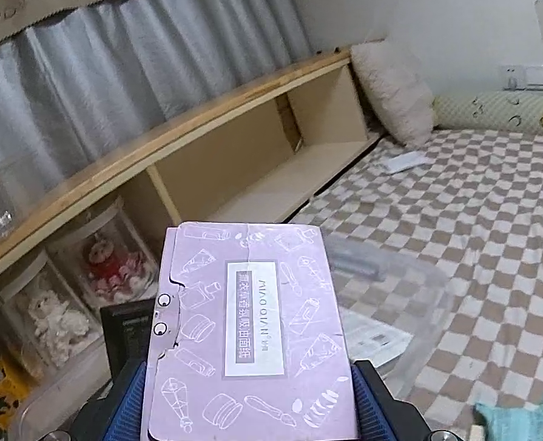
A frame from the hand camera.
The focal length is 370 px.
Q1. For this image, is the camera closer to the point at [214, 92] or not, when compared with the point at [122, 59]? Answer yes or no.
A1. no

Q2. What depth would a depth sensor at the camera report for the point at [466, 216]? Answer in mm. Digits only.
A2. 694

Q3. What's the camera's distance to the point at [517, 240]? Answer in mm. Digits only.
A3. 588

Q4. Between the point at [421, 99] and the point at [245, 278], what's closest to the camera?
A4. point at [245, 278]

Q5. Quick check: how far is the point at [516, 311] from the point at [122, 59]? Answer in mm. Digits only.
A5. 1011

Q6. What's the distance from my viewpoint to the point at [516, 311]? Answer in mm. Digits only.
A6. 462

Q7. I'm wondering how far the point at [466, 216] is from the point at [517, 240]. Answer in mm. Digits only.
A7. 127

